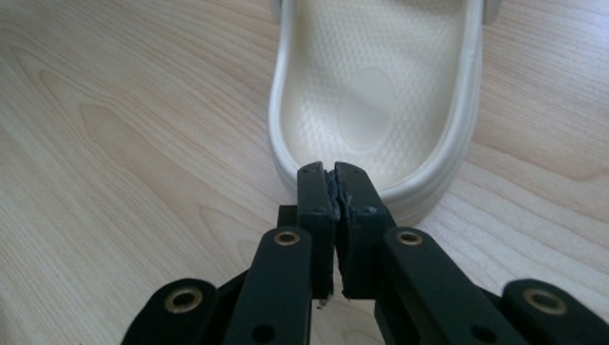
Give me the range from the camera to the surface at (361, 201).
80 millimetres
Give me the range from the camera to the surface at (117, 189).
187 millimetres
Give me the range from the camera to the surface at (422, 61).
171 millimetres
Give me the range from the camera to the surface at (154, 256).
167 millimetres
